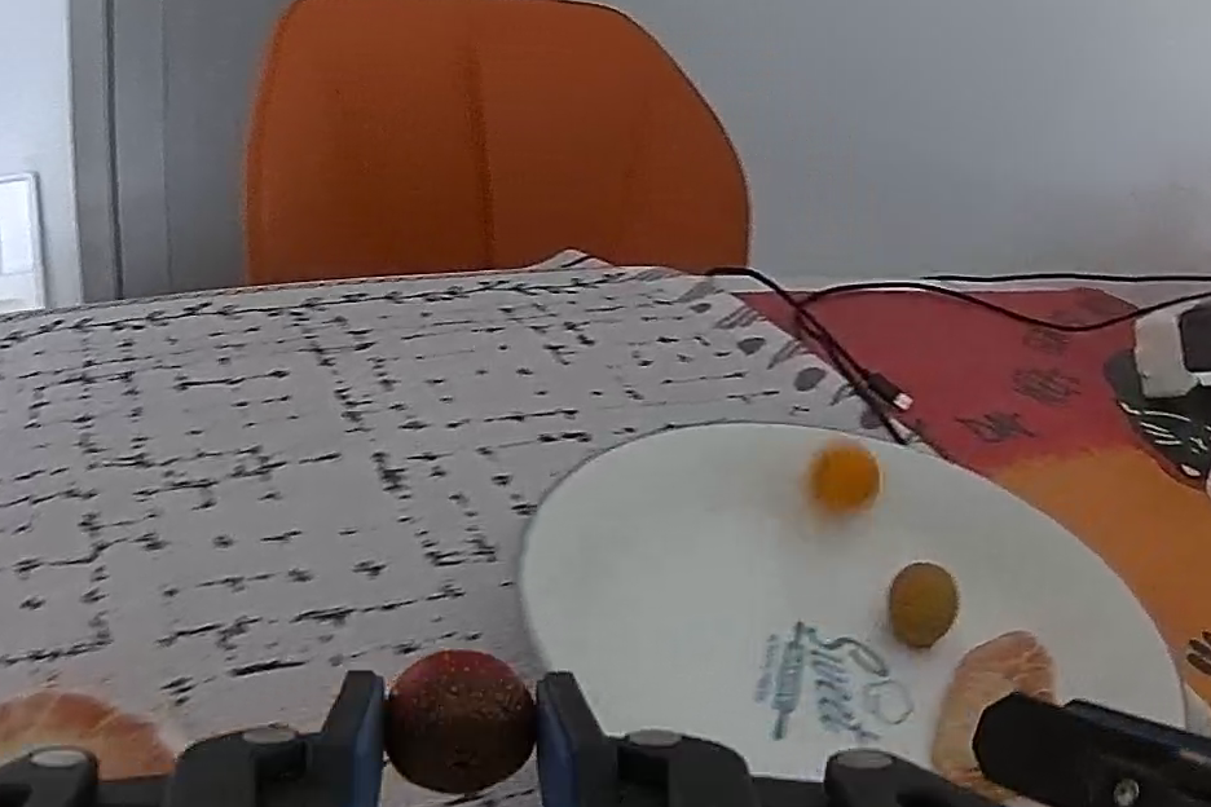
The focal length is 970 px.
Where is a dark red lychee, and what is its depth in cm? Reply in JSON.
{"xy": [459, 719], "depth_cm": 13.6}
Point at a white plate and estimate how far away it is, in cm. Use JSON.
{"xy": [683, 561], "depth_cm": 30.6}
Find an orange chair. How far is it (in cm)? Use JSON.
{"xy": [489, 135], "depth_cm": 81.5}
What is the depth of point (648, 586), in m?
0.292
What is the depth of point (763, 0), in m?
1.153
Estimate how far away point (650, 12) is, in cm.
140.3
